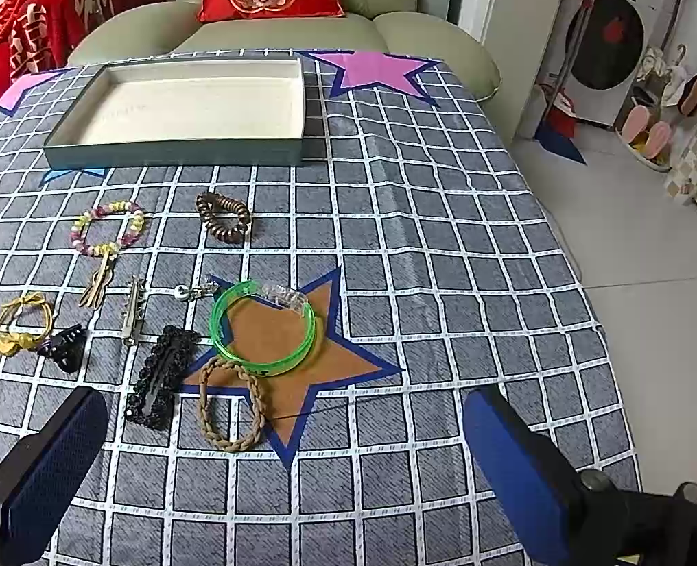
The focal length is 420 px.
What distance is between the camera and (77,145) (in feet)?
1.18

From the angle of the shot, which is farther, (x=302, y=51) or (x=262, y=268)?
(x=302, y=51)

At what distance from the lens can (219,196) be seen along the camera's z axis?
0.37 m

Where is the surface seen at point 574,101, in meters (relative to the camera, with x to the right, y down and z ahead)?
(1.095, -0.825, 1.647)

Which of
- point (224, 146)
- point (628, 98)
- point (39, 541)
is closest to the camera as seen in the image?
point (39, 541)

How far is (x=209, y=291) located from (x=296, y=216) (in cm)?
11.0

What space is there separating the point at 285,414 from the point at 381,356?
8.2 centimetres

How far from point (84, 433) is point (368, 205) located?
0.34m

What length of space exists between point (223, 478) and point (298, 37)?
94.4cm

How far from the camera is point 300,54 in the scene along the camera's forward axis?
59.2 cm

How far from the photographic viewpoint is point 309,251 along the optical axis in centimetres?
35.5

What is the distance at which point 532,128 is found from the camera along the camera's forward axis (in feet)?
5.13

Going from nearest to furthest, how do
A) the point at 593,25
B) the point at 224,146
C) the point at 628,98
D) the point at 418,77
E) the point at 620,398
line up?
the point at 620,398, the point at 224,146, the point at 418,77, the point at 593,25, the point at 628,98

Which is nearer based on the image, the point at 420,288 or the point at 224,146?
the point at 420,288

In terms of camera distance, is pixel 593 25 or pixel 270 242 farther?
pixel 593 25

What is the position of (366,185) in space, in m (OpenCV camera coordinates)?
(0.019, -0.097, 0.416)

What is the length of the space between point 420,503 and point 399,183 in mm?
301

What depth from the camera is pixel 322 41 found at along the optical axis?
86.3 centimetres

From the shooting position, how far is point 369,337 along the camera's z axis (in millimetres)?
315

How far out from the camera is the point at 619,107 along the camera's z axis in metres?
1.71

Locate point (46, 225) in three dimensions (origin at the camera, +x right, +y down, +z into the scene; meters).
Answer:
(-0.289, -0.056, 0.330)

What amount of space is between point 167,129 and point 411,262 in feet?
1.03

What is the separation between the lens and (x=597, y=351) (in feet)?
1.07
